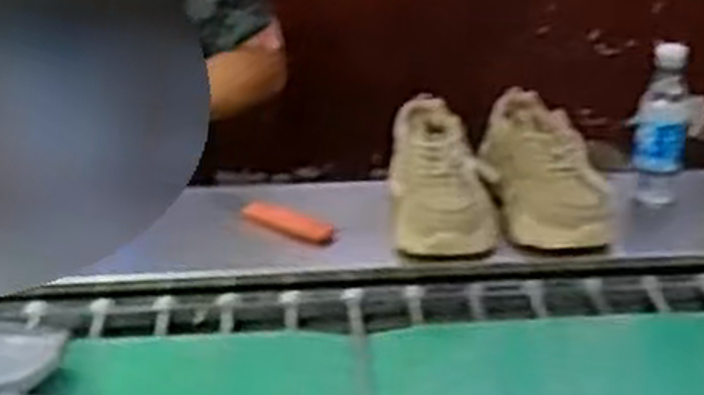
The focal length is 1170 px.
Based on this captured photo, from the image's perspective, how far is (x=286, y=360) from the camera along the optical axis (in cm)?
121.9

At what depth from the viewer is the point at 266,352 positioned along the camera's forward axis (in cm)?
123.4

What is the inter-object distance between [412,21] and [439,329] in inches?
61.10

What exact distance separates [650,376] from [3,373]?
0.63 m

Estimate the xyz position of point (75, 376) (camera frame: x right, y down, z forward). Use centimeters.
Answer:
(-26.4, 17.1, 115.5)

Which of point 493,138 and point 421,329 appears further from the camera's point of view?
point 493,138

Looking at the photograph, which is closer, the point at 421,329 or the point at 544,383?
the point at 544,383

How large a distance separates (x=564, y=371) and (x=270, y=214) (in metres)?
0.41

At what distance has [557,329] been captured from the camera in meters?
1.25

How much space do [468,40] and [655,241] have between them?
4.371ft

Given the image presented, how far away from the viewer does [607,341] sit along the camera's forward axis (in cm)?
122.7

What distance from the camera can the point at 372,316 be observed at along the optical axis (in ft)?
4.29

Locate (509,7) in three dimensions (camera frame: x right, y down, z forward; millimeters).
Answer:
(372, -450, 2732)

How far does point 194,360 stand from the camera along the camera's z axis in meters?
1.21

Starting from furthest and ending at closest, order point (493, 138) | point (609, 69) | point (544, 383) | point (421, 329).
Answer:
1. point (609, 69)
2. point (493, 138)
3. point (421, 329)
4. point (544, 383)

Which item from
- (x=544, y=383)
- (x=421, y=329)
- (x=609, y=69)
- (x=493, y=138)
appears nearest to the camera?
(x=544, y=383)

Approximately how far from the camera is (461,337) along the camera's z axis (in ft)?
4.11

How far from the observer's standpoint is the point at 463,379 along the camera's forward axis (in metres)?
1.19

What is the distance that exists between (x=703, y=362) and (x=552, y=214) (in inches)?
9.43

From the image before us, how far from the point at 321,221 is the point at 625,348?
0.38 m

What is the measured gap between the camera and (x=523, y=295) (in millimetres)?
1334

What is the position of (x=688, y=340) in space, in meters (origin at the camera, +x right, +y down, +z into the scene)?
(0.364, 0.154, 1.259)

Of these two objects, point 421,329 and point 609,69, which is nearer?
point 421,329
